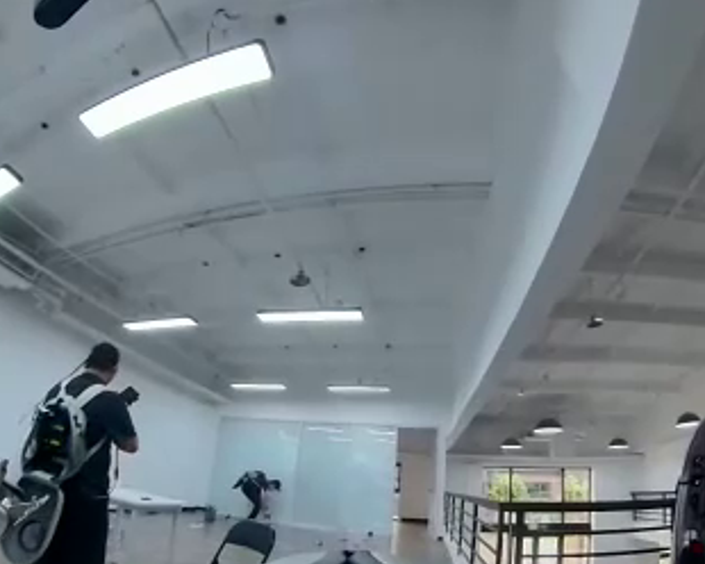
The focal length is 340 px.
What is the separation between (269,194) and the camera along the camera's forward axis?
10.080 feet

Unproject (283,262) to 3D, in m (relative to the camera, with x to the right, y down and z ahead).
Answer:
(-0.808, -0.241, 4.094)

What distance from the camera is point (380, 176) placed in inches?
112.16

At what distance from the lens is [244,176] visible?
9.547ft

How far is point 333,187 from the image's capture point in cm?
297.7

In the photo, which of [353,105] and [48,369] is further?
[48,369]

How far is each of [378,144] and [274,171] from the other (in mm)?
867

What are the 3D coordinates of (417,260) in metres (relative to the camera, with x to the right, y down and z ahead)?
(0.720, -0.253, 3.915)

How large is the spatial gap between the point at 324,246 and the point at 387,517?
14.565 feet

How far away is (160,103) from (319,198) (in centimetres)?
156.6

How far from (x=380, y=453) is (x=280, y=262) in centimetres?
362.1

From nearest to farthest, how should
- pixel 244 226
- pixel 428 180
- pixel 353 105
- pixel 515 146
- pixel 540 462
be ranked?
pixel 515 146
pixel 353 105
pixel 428 180
pixel 244 226
pixel 540 462

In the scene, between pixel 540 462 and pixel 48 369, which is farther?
pixel 540 462

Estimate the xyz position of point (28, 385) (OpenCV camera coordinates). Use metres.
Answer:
(-4.468, 1.082, 3.520)

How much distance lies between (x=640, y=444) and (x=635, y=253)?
4.60 meters

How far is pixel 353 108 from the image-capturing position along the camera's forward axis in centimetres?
237.2

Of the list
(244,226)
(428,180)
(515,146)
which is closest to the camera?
(515,146)

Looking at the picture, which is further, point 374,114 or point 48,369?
point 48,369

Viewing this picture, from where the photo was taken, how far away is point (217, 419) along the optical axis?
5.89 m

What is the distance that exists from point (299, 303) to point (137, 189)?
2.59 metres

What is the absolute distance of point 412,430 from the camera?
5.59m

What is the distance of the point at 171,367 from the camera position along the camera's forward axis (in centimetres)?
539.9

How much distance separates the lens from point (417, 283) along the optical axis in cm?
428.8
